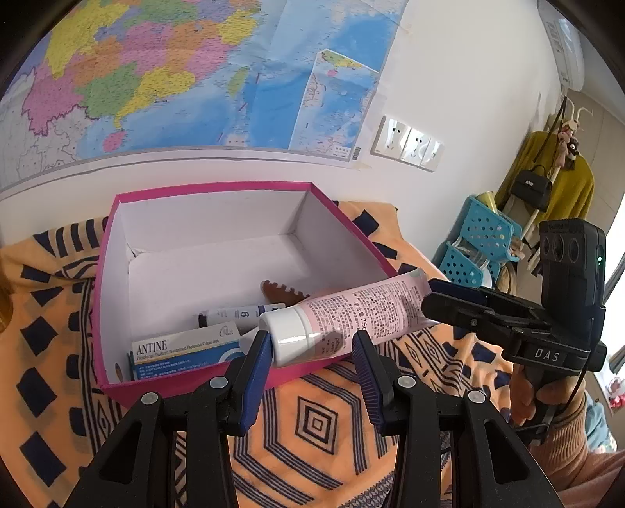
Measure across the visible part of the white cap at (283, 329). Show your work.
Physical span ≈ 3.0 cm
Opposite edges: (275, 309), (297, 362)
Span in the image = √((297 - 275)² + (362 - 309)²) = 57 px
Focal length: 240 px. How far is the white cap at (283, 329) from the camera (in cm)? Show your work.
Depth = focal length × physical span / span in the image = 240 × 3.0 / 57 = 12.6 cm
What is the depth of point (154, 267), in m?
0.28
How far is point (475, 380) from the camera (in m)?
0.29
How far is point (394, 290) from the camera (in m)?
0.17
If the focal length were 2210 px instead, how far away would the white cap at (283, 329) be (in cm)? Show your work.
Depth = focal length × physical span / span in the image = 2210 × 3.0 / 57 = 116.3 cm
